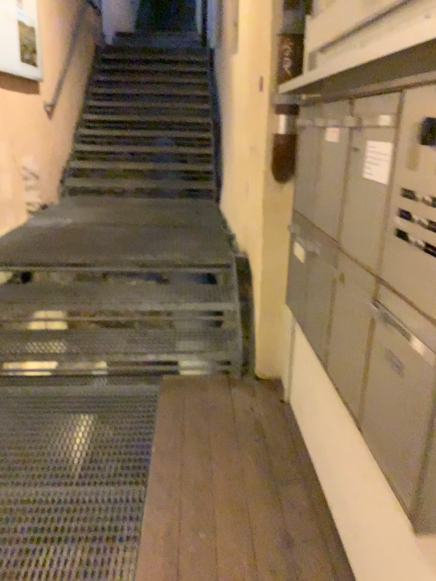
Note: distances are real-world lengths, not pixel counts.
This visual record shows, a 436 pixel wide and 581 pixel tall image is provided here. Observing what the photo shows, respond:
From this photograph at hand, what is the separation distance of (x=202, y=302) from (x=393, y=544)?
5.95ft

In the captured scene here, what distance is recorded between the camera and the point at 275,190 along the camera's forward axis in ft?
7.25

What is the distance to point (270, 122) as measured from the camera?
2145mm

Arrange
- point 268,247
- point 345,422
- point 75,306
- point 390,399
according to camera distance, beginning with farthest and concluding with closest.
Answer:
1. point 75,306
2. point 268,247
3. point 345,422
4. point 390,399

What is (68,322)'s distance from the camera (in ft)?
8.85

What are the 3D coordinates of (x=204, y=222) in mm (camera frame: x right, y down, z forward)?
(-109, -528, 4160)

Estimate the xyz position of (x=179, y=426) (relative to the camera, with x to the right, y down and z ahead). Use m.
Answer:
(-0.17, 0.64, 2.18)

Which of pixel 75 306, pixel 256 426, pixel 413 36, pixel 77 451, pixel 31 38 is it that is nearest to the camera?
pixel 413 36

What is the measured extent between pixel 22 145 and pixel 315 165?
125 inches

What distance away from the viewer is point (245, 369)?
2639 millimetres

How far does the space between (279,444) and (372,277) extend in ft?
3.91

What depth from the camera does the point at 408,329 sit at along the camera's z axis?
93 centimetres

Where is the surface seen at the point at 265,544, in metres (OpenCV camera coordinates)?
(0.16, 0.84, 1.57)

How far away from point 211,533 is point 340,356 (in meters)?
0.76

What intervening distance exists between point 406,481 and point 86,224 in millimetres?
3374

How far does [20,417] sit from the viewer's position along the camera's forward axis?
2.22m

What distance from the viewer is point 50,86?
4.57m

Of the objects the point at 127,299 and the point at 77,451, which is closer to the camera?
the point at 77,451

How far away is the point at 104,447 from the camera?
204 centimetres

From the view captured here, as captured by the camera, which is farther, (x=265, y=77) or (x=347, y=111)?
(x=265, y=77)

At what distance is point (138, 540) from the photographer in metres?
1.59

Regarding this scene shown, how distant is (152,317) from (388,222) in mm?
1879

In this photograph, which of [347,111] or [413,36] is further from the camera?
[347,111]
